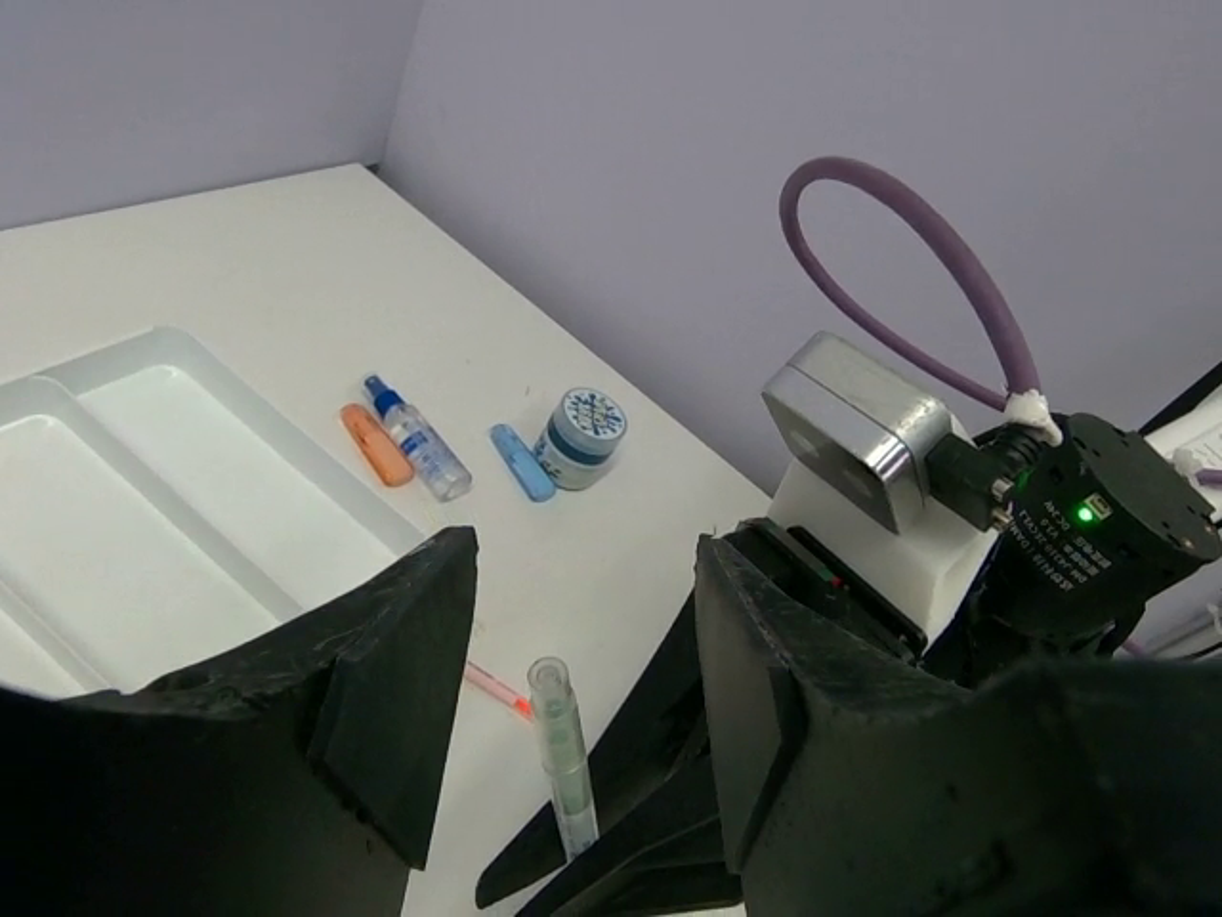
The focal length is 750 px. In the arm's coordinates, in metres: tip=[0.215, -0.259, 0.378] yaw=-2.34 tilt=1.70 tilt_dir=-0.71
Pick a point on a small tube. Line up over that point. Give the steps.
Small tube: pixel (554, 702)
Spot straight below the gripper: below the picture
Error right in the picture: about 0.005 m
Error up in the picture: about -0.021 m, ignoring height (the point only appears above the landing spot because of the viewpoint)
Picture right, in the arm's axes = (cos(yaw), sin(yaw)) = (cos(-2.34), sin(-2.34)) = (-0.696, -0.718)
Picture up, in the arm's axes = (-sin(yaw), cos(yaw)) = (0.718, -0.696)
Move = error right * picture right + error up * picture up = 0.005 * (-0.696, -0.718) + (-0.021) * (0.718, -0.696) = (-0.019, 0.011) m
Goal = tip + move = (0.215, -0.259) + (-0.019, 0.011) = (0.196, -0.248) m
Distance to move = sqrt((-0.019)^2 + 0.011^2) = 0.022 m
Already lined up (within 0.02 m)? 0.022 >= 0.02, so no
